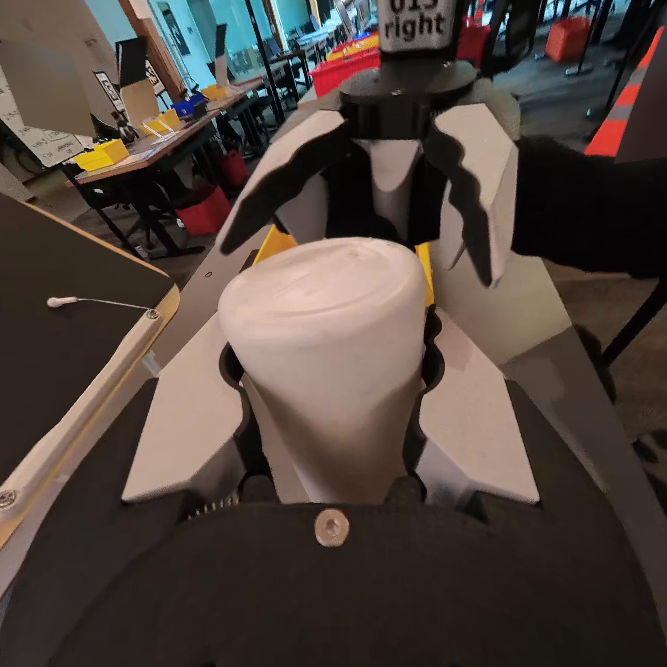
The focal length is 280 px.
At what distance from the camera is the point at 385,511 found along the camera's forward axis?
51 millimetres

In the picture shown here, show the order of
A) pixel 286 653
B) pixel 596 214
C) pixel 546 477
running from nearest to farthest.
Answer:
pixel 286 653, pixel 546 477, pixel 596 214

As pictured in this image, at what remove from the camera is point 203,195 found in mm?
2676

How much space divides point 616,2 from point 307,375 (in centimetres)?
668.2

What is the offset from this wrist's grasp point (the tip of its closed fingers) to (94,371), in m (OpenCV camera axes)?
(-0.239, 0.054, 0.129)

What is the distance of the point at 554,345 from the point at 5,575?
2.495ft

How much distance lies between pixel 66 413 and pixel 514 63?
356.3 cm

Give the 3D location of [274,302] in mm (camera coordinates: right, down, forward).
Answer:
(-17, -9, 82)

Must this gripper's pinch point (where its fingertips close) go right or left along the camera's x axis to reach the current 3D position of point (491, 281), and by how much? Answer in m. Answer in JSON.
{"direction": "right", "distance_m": 0.050}

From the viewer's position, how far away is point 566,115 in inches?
94.03

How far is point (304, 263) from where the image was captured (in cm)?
9.7

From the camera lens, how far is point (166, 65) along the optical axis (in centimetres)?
327.1

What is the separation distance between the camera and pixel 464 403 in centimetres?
7.8

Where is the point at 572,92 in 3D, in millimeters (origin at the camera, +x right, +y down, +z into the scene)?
(2260, -2276, 2648)

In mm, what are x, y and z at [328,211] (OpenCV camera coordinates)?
(-3, -76, 175)

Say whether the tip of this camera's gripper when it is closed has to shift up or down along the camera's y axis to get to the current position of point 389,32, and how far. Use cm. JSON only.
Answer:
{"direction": "up", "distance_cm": 15.4}

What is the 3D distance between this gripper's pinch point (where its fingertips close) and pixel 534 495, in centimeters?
11.4

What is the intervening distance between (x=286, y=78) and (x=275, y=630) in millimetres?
6604

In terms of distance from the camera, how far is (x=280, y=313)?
7.6 cm

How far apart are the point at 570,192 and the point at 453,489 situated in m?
0.309

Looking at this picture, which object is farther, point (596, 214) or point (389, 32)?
point (596, 214)

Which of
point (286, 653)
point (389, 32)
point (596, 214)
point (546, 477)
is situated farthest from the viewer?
point (596, 214)

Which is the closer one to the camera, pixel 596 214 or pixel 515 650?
pixel 515 650

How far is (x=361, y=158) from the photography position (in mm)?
169

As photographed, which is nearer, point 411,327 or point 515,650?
point 515,650

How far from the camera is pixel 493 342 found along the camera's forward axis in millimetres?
391

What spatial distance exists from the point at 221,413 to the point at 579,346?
0.446 metres
